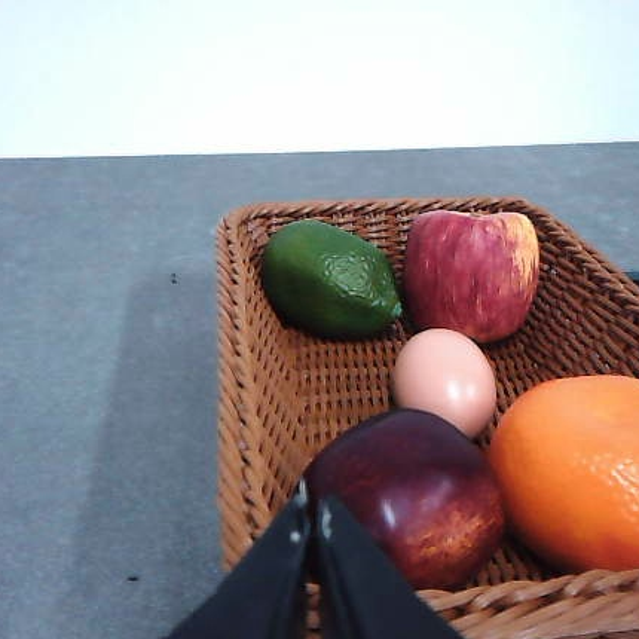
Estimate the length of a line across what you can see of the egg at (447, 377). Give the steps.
True size ≈ 4.6 cm
Opposite edges: (399, 357), (497, 399)
Size in the image = √((497 - 399)² + (399 - 357)²) = 107 px
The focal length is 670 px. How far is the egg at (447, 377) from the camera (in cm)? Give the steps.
Depth = focal length × true size / size in the image = 670 × 4.6 / 107 = 28.8 cm
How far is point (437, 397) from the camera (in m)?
0.28
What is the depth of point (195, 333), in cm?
40.0
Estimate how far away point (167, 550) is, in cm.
26.4
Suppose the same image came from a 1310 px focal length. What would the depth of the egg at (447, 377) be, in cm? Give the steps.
Depth = focal length × true size / size in the image = 1310 × 4.6 / 107 = 56.3 cm
